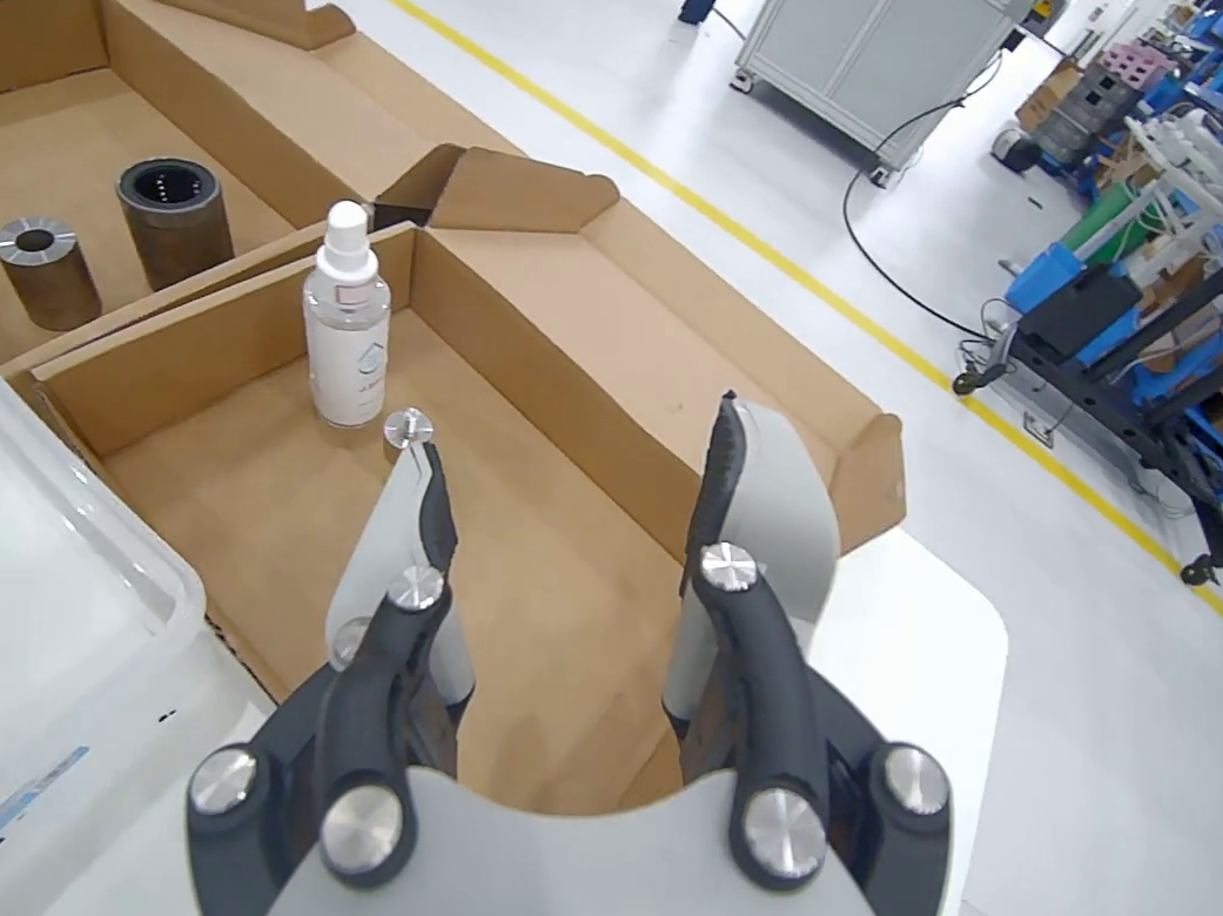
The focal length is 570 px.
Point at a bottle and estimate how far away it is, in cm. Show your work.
Pixel: (347, 334)
Edges: (303, 312), (390, 316)
Apparent size = √((390 - 303)² + (316 - 312)²) = 87 px
True size ≈ 4.0 cm
Depth = focal length × true size / apparent size = 570 × 4.0 / 87 = 26.2 cm
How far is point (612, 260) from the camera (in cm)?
52.0
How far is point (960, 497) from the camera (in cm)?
153.9
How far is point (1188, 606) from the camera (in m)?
1.670
